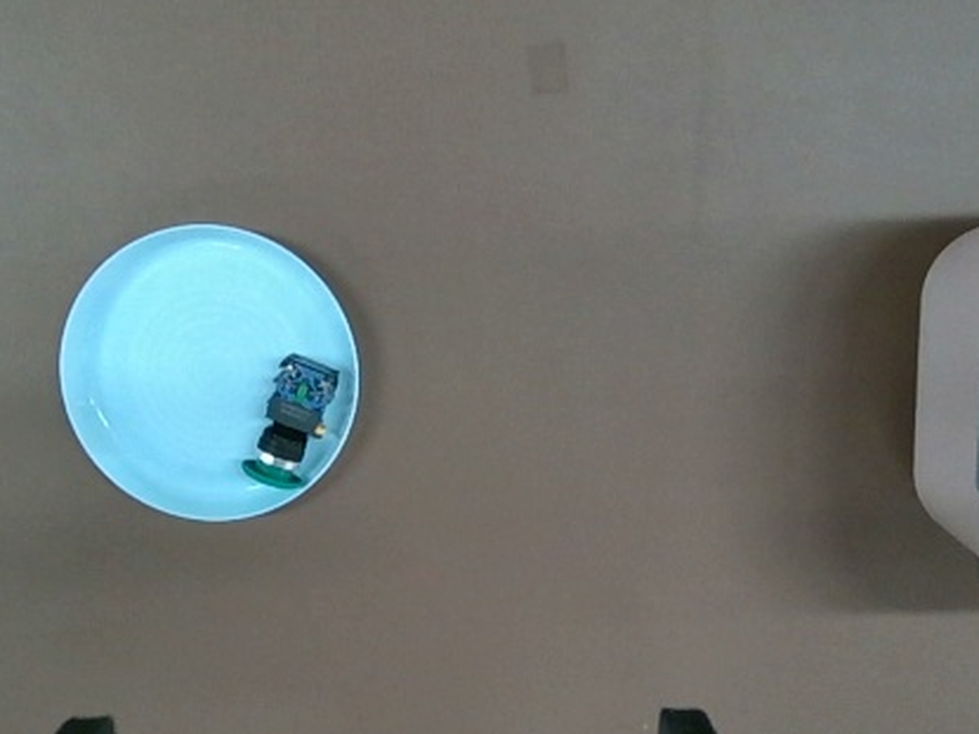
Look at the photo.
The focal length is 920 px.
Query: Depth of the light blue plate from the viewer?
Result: Looks like 22.4 inches.
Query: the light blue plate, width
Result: 7.2 inches wide.
